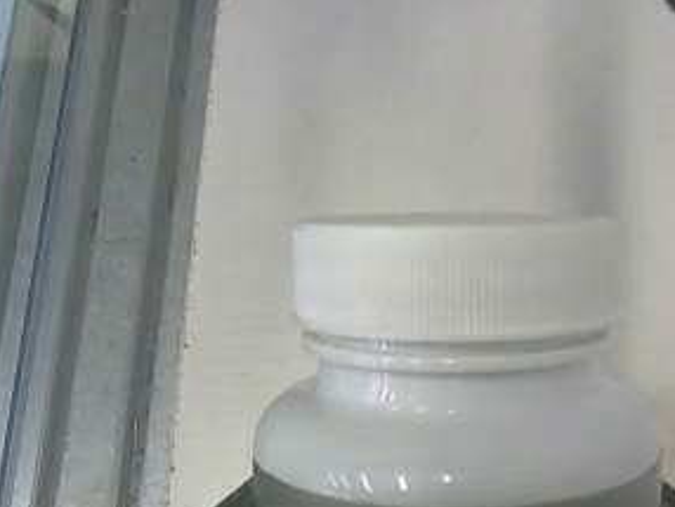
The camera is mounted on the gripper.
How far is the bottle @ (459, 484) from where the picture was taken?
A: 0.046 m
B: 0.093 m
B: 0.093 m

How far should the jaws open to grab the white cap?
0.013 m

Work out how long the white cap is.
A: 0.062 m
B: 0.036 m
B: 0.036 m

